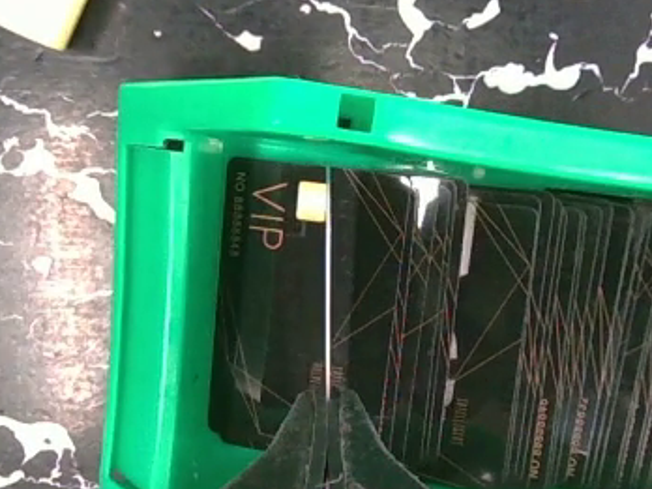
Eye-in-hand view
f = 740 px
Q: Tell me how far into the scene point (59, 218) sits, measured from the camera. Tell me briefly.
A: 22.1 centimetres or so.
Q: Nearer to camera: the green bin at pixel (158, 304), or the dark cards at pixel (523, 341)? Tell me briefly.
A: Should be the green bin.
Q: How much distance separates the camera from the thin card at pixel (332, 285)? Answer in a sentence.
A: The camera is 21.5 centimetres from the thin card at pixel (332, 285).
Q: distance from camera to point (77, 169)? Tell me briefly.
A: Estimated at 22.0 centimetres.
Q: How long would a straight line from point (59, 218) to the green bin at pixel (158, 304) be? Tell me briefly.
A: Around 5.9 centimetres, point to point.
Q: What distance is there between the dark cards at pixel (523, 341) and point (497, 386)? Tell me briefly.
A: Roughly 1.5 centimetres in a straight line.
Q: How far away does point (29, 298) sit from the point where this was shot? Tell me briefly.
A: Depth: 22.4 centimetres.
Q: I'd like the distance from the camera to point (105, 375). Tell me briefly.
A: 22.8 centimetres.
